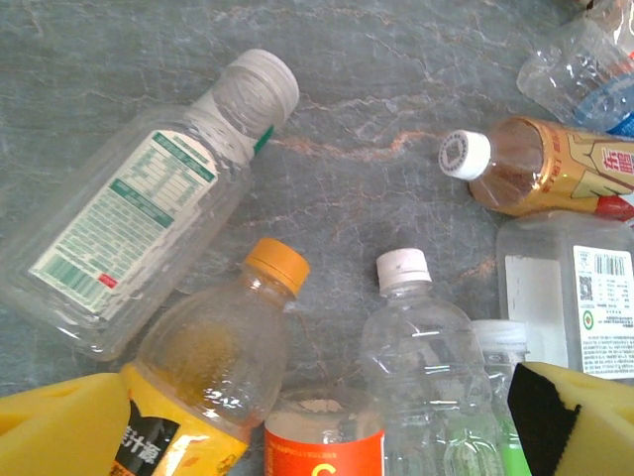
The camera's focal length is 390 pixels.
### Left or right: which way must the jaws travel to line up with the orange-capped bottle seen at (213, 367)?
left

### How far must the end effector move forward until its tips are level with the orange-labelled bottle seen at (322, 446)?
approx. 1.5 inches

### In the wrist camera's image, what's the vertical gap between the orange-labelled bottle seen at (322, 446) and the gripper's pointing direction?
down 3.0 inches

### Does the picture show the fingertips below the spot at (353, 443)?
no

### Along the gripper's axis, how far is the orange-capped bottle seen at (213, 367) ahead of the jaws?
approx. 1.9 inches

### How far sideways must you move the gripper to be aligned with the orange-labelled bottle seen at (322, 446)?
right 0.1 inches

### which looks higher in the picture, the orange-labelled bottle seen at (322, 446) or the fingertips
the fingertips

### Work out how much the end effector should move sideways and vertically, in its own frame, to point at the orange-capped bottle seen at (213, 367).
left 1.6 inches; down 1.7 inches

